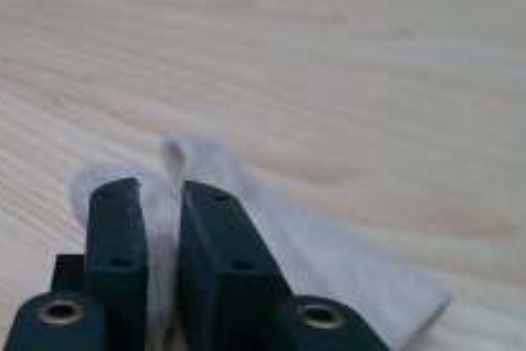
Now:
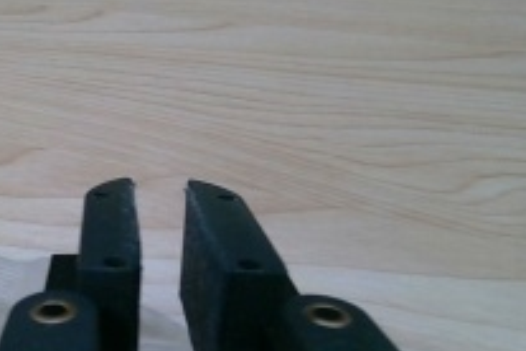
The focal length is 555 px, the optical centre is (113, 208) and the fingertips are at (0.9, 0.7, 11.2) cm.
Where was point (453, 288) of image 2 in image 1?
out of view
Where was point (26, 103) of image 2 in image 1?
[342, 120]
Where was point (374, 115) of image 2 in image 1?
out of view
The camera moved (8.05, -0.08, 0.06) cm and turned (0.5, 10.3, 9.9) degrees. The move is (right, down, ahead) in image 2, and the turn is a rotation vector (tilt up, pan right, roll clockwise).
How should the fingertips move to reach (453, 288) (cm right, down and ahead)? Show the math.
Match in image 1: out of view, so can't triangulate
Depth ≈ 15.1 cm
Right of the camera ≈ 9.4 cm
Down from the camera ≈ 2.2 cm
Offset = (right, down, depth) - fingertips = (9.4, 2.2, 15.1) - (0.9, 0.7, 11.2) = (8.5, 1.5, 3.9) cm
Is that point where the fingertips would close? no
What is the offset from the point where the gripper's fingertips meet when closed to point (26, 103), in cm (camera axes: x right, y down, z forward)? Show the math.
Match in image 1: (342, 120)
Lens distortion: small
With the camera's turn undone = (342, 120) rotated by (-0.5, -10.3, -9.9) degrees = (216, 102)
Disparity in x = 216 - 26 = 190 px
Pixels from centre = 216 - 113 = 103 px
Depth = (focal length × move right - pixels from centre × move ahead) / disparity = (555 × 8.05 - 103 × 0.06) / 190 = (4467.75 - 6.18) / 190 = 4461.57 / 190 = 23.5 cm
Right of the camera = (x - centre x) × depth / focal length = (26 - 113) × 23.5 / 555 = -3.7 cm
Down from the camera = (y - centre y) × depth / focal length = (103 - 208) × 23.5 / 555 = -4.4 cm
Offset = (right, down, depth) - fingertips = (-3.7, -4.4, 23.5) - (0.9, 0.7, 11.2) = (-4.6, -5.1, 12.3) cm
Is that point where the fingertips would close? no
